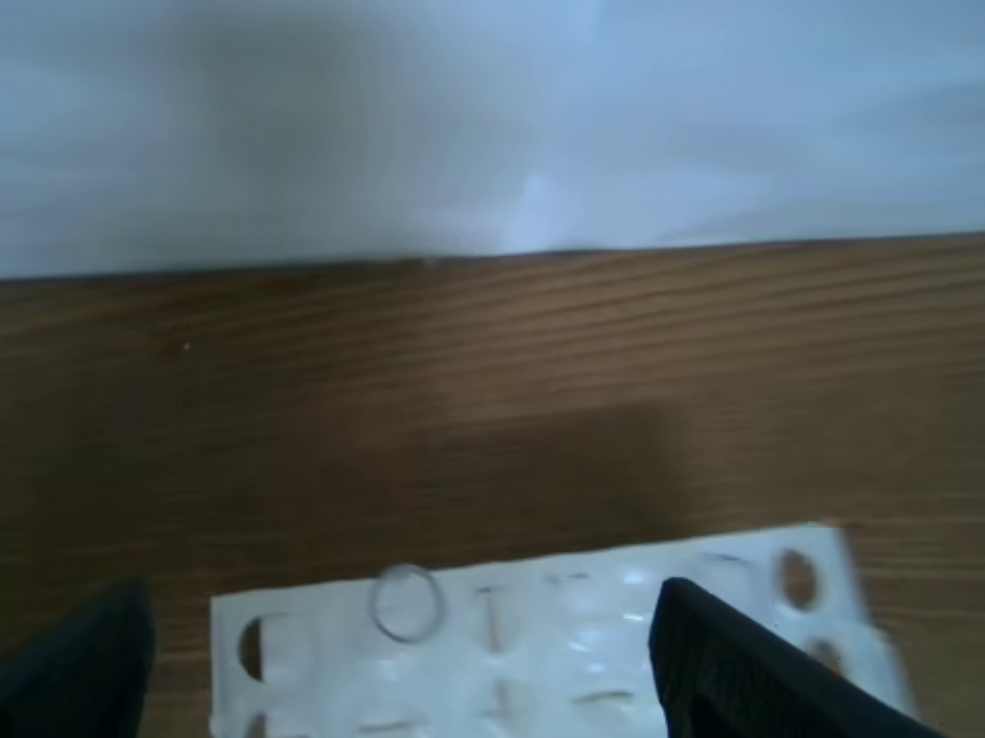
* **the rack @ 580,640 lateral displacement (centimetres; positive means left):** -4.4
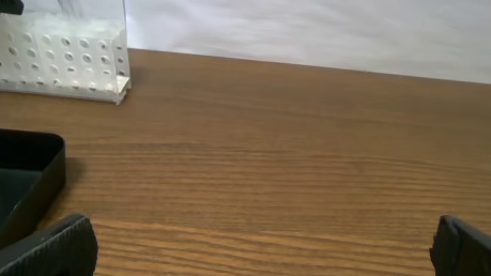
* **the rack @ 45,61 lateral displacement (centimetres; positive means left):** 27.4
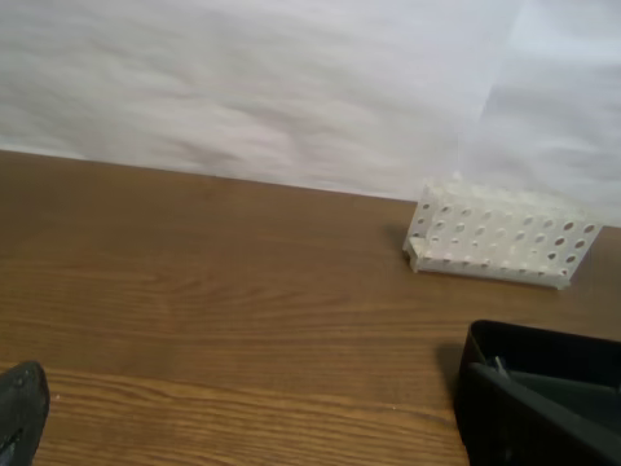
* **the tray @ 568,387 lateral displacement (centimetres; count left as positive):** -25.1
